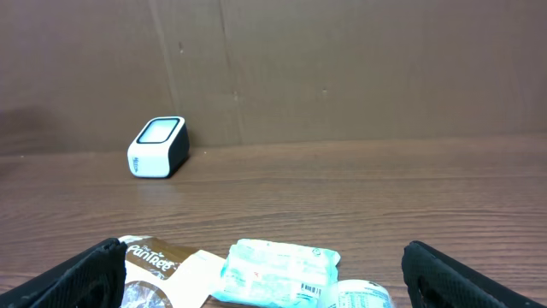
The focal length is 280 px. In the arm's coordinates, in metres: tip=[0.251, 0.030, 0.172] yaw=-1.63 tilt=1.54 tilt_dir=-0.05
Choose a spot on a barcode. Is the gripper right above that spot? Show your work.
Barcode: at (310, 289)
Where the gripper would land: below the picture
Error right in the picture: about 0.020 m
Error up in the picture: about 0.109 m
Picture right, in the arm's axes = (cos(yaw), sin(yaw)) = (cos(-1.63), sin(-1.63)) = (-0.059, -0.998)
Picture up, in the arm's axes = (-sin(yaw), cos(yaw)) = (0.998, -0.059)
Move = error right * picture right + error up * picture up = 0.020 * (-0.059, -0.998) + 0.109 * (0.998, -0.059) = (0.108, -0.026) m
Goal = tip + move = (0.251, 0.030) + (0.108, -0.026) = (0.359, 0.004) m
Distance to move = sqrt(0.108^2 + (-0.026)^2) = 0.111 m
Lined up (within 0.02 m)? 0.111 >= 0.02, so no
